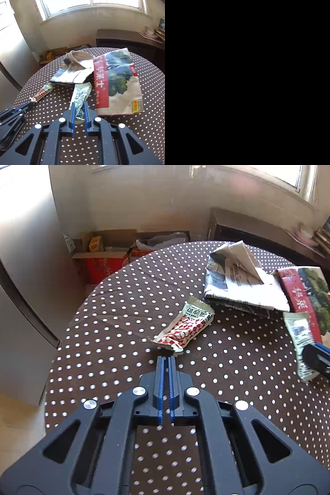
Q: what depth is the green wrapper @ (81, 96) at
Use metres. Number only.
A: 0.128
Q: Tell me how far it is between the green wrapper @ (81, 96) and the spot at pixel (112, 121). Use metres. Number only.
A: 0.080
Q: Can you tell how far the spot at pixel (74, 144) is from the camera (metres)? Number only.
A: 0.112
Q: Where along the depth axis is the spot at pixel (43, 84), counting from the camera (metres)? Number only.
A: 0.242
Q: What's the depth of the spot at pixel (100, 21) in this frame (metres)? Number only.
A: 0.731
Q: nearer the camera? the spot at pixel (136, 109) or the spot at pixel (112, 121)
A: spot at pixel (136, 109)
